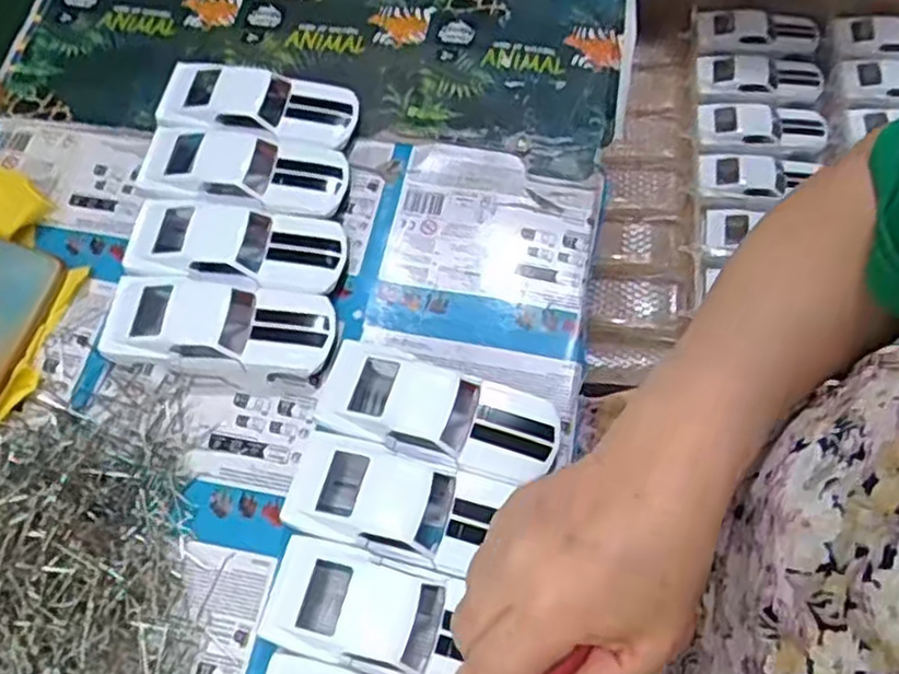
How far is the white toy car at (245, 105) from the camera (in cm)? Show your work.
Edge pixels: (164, 90), (358, 117)
Physical size ≈ 13.4 cm
Size in pixels = √((358 − 164)² + (117 − 90)²) = 196 px
Focal length ≈ 760 px
Depth = focal length × physical size / size in pixels = 760 × 13.4 / 196 = 52.0 cm
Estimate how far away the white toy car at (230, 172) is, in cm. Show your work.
Edge pixels: (145, 154), (350, 184)
Physical size ≈ 13.3 cm
Size in pixels = √((350 − 145)² + (184 − 154)²) = 207 px
Depth = focal length × physical size / size in pixels = 760 × 13.3 / 207 = 48.8 cm
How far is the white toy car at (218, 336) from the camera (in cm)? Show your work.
Edge pixels: (108, 315), (335, 348)
Physical size ≈ 13.5 cm
Size in pixels = √((335 − 108)² + (348 − 315)²) = 229 px
Depth = focal length × physical size / size in pixels = 760 × 13.5 / 229 = 44.8 cm
